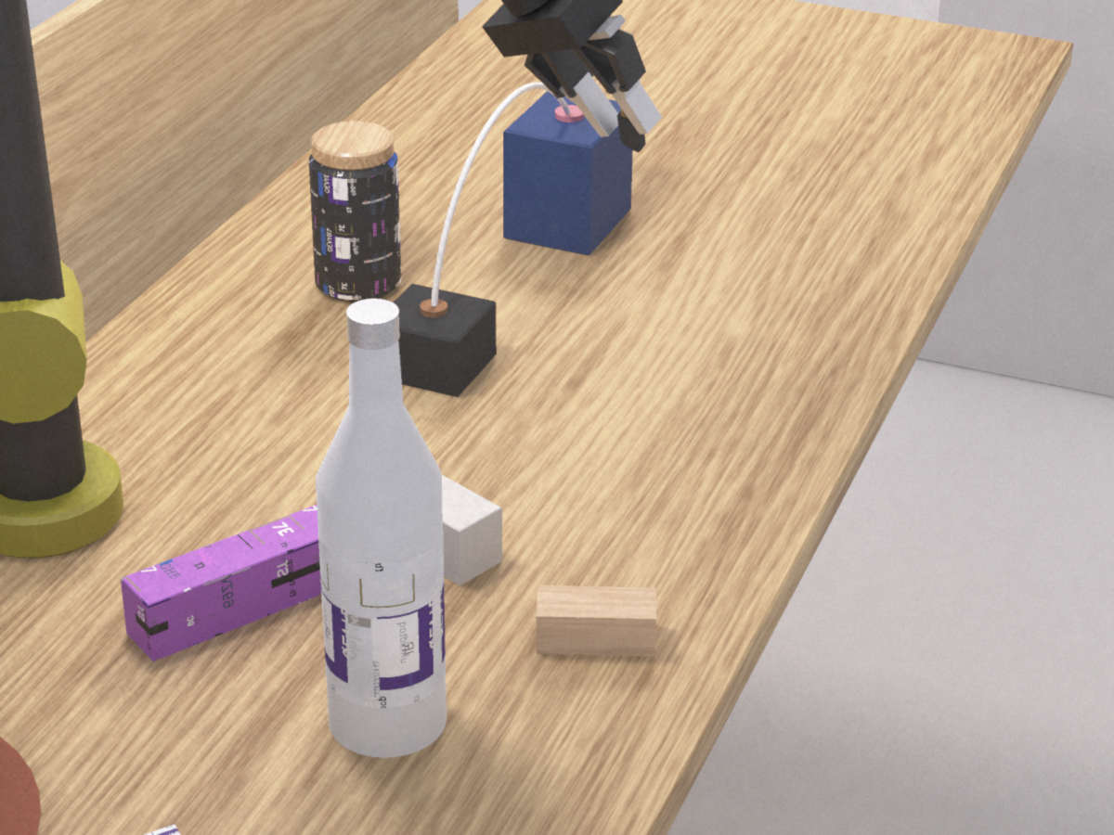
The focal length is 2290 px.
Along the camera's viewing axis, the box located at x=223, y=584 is 1.53 meters out.
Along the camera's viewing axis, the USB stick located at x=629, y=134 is 1.61 meters out.
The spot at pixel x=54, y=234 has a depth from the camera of 1.55 meters.
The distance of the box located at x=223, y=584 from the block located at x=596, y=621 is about 0.25 meters.
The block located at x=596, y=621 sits 1.52 meters from the camera.
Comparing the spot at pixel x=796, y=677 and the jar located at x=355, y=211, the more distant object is the spot at pixel x=796, y=677.
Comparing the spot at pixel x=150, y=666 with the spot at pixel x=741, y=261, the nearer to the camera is the spot at pixel x=150, y=666.
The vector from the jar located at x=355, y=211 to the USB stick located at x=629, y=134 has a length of 0.37 meters.
